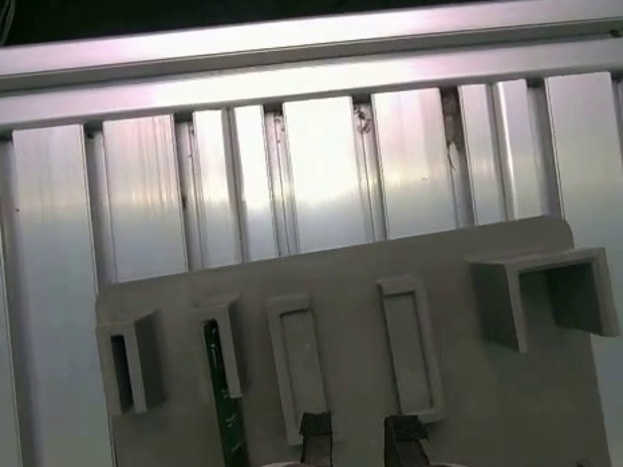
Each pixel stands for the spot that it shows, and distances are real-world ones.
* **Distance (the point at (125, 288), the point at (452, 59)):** 17.5 centimetres
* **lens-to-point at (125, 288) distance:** 22.6 centimetres
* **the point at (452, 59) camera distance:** 23.7 centimetres
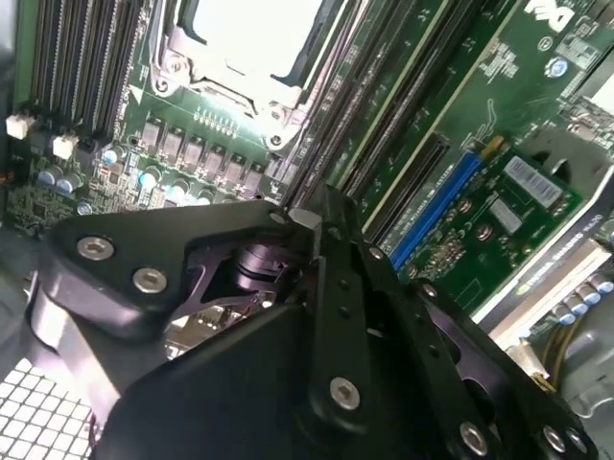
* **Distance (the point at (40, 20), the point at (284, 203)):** 13.0 centimetres
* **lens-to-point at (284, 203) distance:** 19.6 centimetres
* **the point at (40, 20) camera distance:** 15.6 centimetres
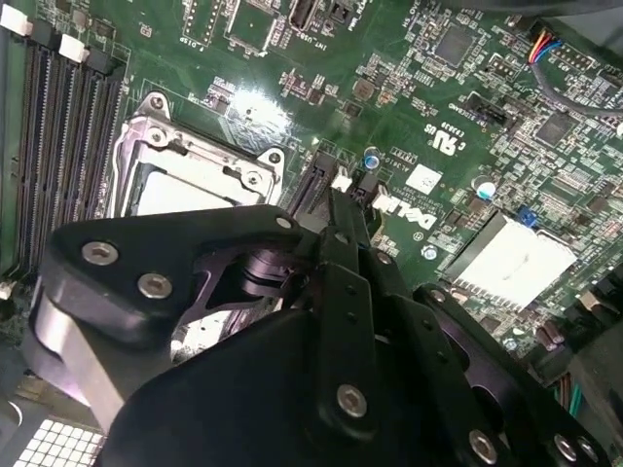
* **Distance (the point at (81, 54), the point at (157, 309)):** 12.3 centimetres
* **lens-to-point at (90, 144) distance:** 17.7 centimetres
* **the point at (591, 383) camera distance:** 18.8 centimetres
